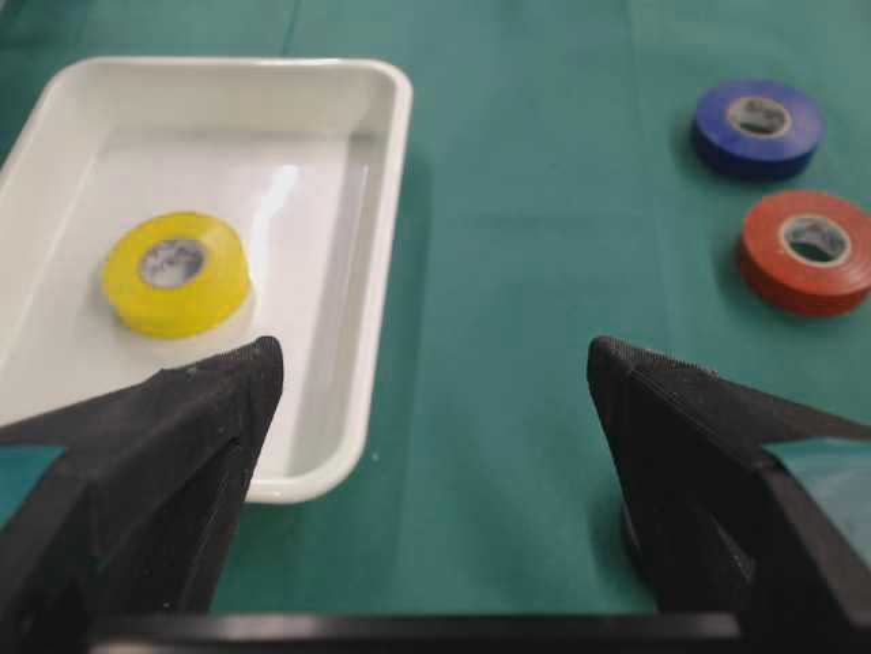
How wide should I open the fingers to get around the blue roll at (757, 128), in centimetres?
Just about 7.3 centimetres.
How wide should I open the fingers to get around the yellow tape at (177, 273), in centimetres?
Just about 7.5 centimetres.
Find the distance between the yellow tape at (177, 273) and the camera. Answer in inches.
Roughly 18.5 inches.
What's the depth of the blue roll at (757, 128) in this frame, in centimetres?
52.8 centimetres or so.
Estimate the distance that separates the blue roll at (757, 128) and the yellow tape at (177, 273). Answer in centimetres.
35.5 centimetres or so.
